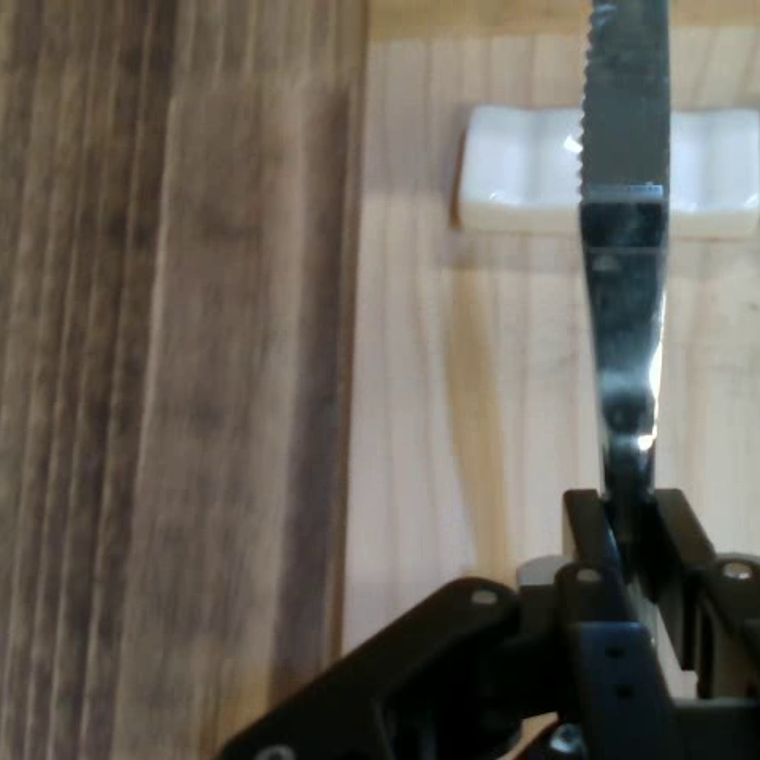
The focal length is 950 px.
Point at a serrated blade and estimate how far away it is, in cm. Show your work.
Location: (627, 103)
Edge pixels: (586, 267), (664, 269)
Size in pixels = sqrt((664 - 586)^2 + (269 - 267)^2) = 78 px
Real size ≈ 1.2 cm
Depth = focal length * real size / size in pixels = 950 * 1.2 / 78 = 14.6 cm
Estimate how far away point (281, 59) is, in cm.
25.0
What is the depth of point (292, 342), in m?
0.23
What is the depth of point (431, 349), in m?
0.34
